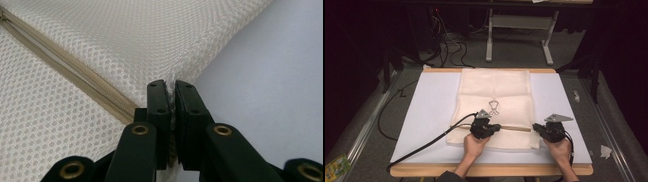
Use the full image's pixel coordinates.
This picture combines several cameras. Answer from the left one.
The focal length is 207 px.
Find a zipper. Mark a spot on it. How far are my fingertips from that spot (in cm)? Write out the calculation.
Where the fingertips would meet: pixel (167, 101), depth ≈ 11.2 cm
Zipper: pixel (60, 62), depth ≈ 13.3 cm
Forward = object depth − fingertip depth = 13.3 − 11.2 = 2.1 cm
Right of the fingertips ≈ -6.8 cm
Down from the fingertips ≈ -2.5 cm
Distance = √(forward² + right² + down²) = √(2.1² + (-6.8)² + (-2.5)²) = 7.5 cm
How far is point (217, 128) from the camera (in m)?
0.071
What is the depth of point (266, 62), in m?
0.163
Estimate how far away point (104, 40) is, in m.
0.152
